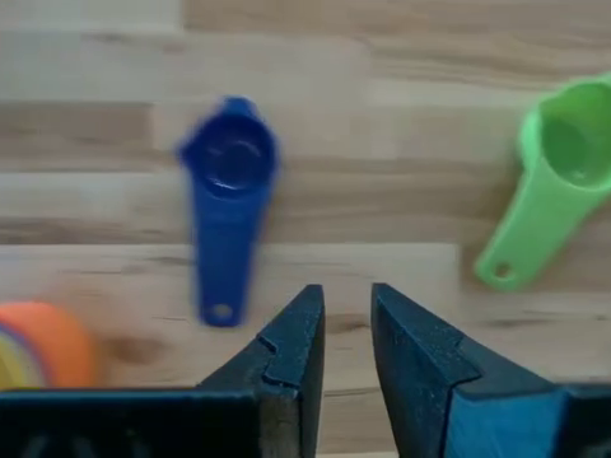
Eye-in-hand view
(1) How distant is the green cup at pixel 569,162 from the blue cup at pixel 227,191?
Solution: ~208 mm.
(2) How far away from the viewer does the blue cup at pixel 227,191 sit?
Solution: ~245 mm.
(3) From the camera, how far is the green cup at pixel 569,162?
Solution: ~248 mm.
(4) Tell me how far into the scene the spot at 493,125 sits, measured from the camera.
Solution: ~270 mm.
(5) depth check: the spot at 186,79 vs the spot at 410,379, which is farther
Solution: The spot at 186,79.
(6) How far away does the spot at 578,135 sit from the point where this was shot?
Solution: ~249 mm.
